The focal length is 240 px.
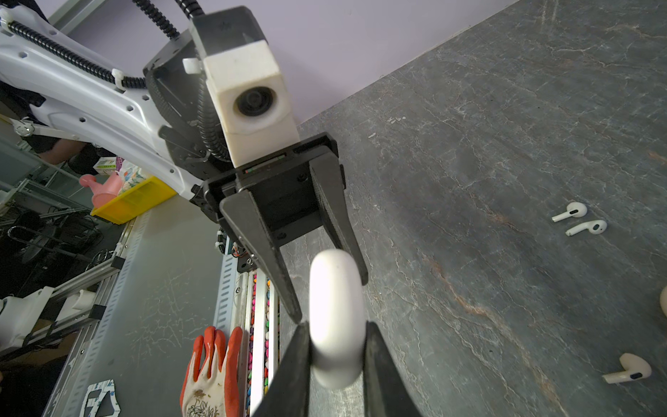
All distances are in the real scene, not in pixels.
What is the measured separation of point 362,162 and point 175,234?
0.51 metres

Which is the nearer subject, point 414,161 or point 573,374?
point 573,374

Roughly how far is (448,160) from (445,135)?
0.05 metres

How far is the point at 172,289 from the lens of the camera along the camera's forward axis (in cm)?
52.8

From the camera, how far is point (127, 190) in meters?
0.70

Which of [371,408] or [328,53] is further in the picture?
[328,53]

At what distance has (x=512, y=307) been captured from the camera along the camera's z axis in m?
0.26

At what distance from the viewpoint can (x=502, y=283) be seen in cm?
27.8

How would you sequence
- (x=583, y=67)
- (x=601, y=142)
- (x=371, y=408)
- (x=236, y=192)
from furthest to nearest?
(x=583, y=67), (x=601, y=142), (x=236, y=192), (x=371, y=408)

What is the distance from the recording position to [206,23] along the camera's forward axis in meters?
0.11

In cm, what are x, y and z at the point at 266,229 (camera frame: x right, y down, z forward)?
(-4.1, 1.2, 14.9)

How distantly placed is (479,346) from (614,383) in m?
0.10

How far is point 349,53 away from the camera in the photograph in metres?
0.56

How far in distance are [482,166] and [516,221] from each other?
0.09m

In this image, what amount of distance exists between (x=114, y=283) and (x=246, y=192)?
740 mm

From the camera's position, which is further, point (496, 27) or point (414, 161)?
point (496, 27)

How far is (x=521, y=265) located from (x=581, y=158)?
0.16 metres

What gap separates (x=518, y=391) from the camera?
0.23 meters

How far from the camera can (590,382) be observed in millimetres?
216

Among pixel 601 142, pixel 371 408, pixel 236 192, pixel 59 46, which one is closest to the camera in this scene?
pixel 371 408

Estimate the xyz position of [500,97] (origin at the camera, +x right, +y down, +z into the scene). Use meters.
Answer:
(0.280, -0.176, 0.398)

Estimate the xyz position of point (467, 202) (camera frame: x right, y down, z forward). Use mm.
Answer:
(189, -9, 338)

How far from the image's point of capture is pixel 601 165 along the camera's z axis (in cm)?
28.8
